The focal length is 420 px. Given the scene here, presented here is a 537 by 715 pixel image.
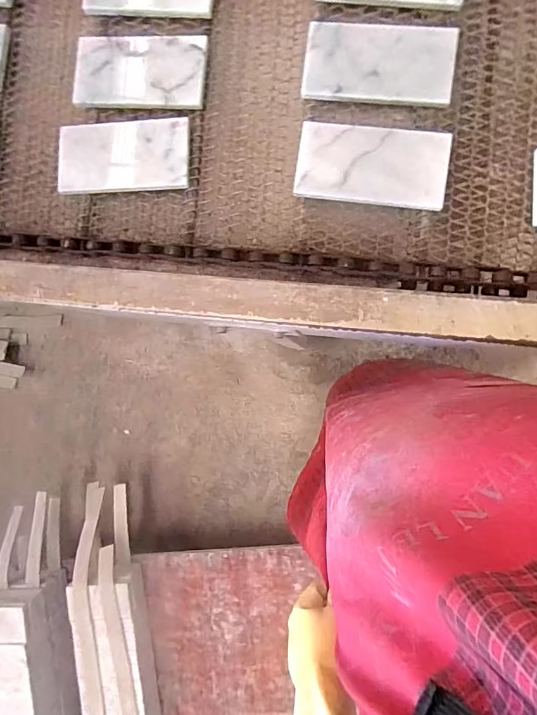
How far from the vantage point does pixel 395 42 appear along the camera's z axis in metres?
0.456

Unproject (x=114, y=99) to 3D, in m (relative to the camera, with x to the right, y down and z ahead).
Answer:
(-0.181, -0.304, 0.498)

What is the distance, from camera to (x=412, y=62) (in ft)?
1.480

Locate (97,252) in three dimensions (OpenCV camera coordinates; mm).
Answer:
(-207, -126, 511)

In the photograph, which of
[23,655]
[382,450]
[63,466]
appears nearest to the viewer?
[382,450]

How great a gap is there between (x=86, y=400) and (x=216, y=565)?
713mm

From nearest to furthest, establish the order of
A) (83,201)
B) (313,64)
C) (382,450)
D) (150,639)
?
(382,450), (313,64), (83,201), (150,639)

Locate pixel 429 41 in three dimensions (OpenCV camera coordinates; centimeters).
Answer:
(17.0, -33.5, 44.8)

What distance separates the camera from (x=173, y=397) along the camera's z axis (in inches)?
53.93

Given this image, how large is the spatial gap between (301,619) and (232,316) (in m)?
0.347

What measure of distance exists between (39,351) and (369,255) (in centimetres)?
133.9

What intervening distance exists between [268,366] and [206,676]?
0.838 metres

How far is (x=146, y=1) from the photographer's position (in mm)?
503

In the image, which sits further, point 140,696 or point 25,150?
point 140,696

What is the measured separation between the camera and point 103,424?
1.422m

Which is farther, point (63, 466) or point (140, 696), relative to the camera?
point (63, 466)

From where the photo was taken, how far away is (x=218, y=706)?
1086 millimetres

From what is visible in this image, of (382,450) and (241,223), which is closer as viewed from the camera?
(382,450)

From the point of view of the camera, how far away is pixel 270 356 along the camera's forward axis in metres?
1.298

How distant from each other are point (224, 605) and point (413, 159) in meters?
1.087

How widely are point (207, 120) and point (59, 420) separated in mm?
1252

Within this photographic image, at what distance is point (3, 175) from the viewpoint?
54.3cm

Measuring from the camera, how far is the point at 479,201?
45.9cm
